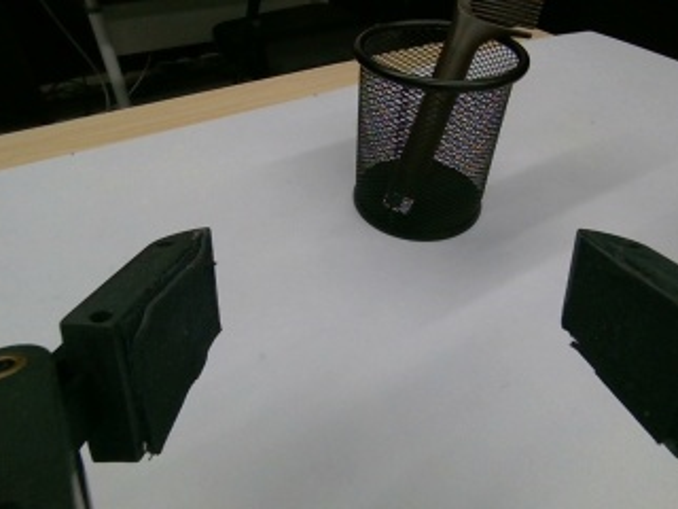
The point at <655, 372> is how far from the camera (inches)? 2.9 inches
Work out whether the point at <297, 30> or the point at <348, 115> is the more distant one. The point at <297, 30>
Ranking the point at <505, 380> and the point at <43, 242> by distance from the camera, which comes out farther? The point at <43, 242>
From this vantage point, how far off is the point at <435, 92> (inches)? 8.3 inches
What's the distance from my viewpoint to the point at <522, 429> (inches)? 7.4 inches
